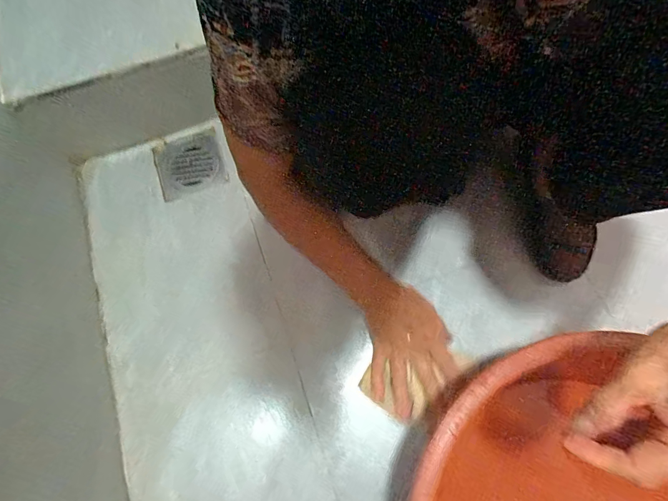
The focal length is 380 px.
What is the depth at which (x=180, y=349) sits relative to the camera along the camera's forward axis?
1.602 feet

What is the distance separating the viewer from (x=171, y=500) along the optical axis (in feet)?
1.405

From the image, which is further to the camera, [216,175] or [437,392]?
[216,175]

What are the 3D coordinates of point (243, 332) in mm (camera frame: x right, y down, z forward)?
(-119, 108, 494)

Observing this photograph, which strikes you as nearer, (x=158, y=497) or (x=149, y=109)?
(x=158, y=497)

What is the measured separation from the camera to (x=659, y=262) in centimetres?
50.0

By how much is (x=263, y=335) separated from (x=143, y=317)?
162 millimetres

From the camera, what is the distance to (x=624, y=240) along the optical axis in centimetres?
49.6

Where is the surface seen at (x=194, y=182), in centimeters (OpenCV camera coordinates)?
(-21.2, -10.4, 57.3)

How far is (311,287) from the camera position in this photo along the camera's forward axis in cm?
51.0

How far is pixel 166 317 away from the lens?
504 mm

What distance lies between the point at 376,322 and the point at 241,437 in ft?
0.695

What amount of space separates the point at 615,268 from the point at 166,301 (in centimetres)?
59.7

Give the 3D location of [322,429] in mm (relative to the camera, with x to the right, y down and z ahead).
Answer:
(-14, 215, 452)

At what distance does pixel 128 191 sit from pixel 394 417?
48.7 cm

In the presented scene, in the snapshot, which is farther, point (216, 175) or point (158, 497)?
point (216, 175)

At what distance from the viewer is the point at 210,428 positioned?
45.3 centimetres

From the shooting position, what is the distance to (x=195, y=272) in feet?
1.732

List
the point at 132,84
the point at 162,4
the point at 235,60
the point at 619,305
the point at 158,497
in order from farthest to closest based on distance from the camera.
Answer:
the point at 162,4 → the point at 132,84 → the point at 619,305 → the point at 158,497 → the point at 235,60

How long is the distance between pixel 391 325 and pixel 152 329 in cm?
31.2

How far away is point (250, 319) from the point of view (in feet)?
1.642

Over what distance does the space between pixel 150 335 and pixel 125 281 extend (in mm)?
85

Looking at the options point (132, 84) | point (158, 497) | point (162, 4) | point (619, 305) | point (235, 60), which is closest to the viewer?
point (235, 60)
